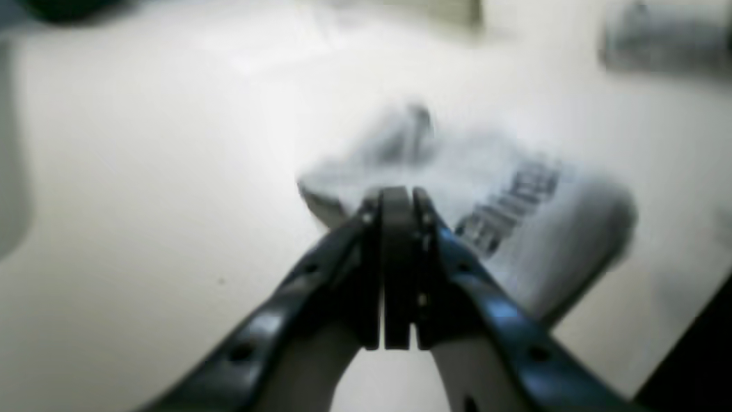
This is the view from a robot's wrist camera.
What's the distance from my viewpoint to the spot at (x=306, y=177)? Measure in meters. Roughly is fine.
Approximately 0.36 m.
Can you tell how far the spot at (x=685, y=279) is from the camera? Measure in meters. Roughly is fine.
The depth is 0.24 m.
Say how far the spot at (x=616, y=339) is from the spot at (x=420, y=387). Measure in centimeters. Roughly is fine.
Close to 12 cm.
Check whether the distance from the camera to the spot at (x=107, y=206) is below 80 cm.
yes
